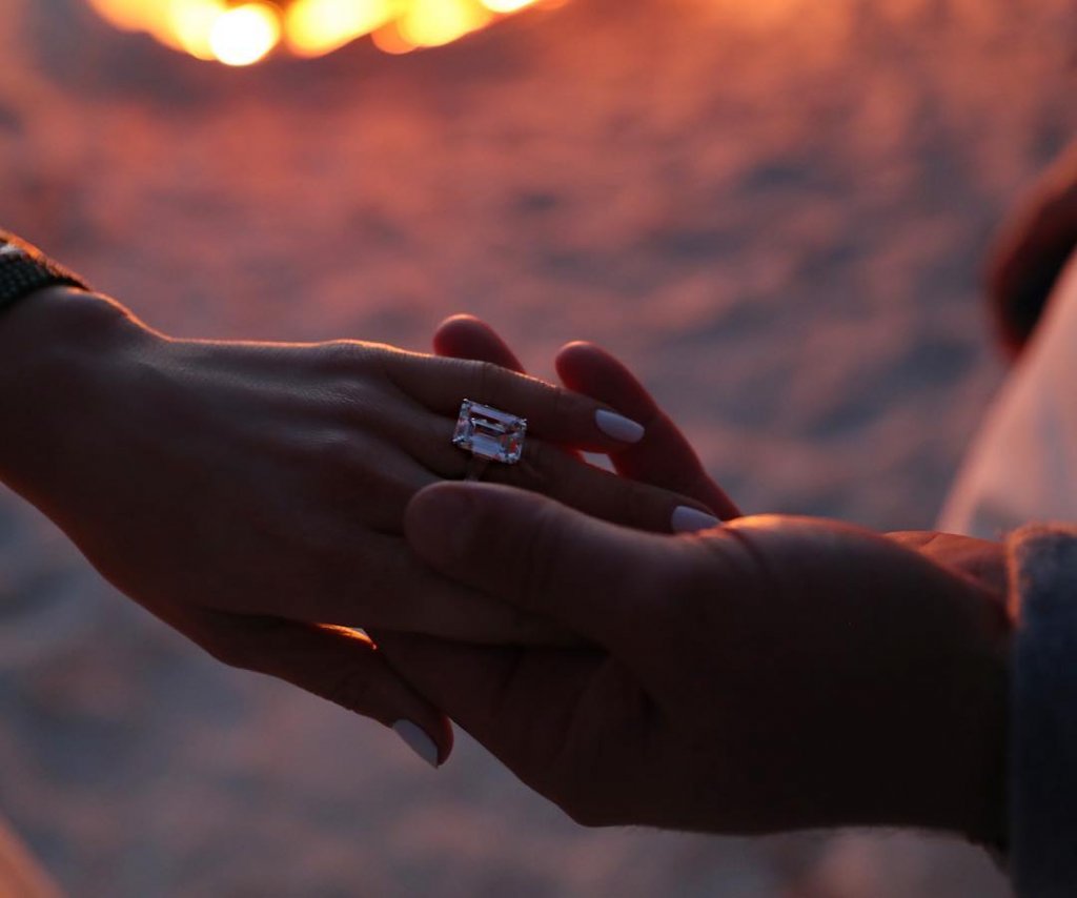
Do you know how wide the silver ring setting is?
1.8 centimeters
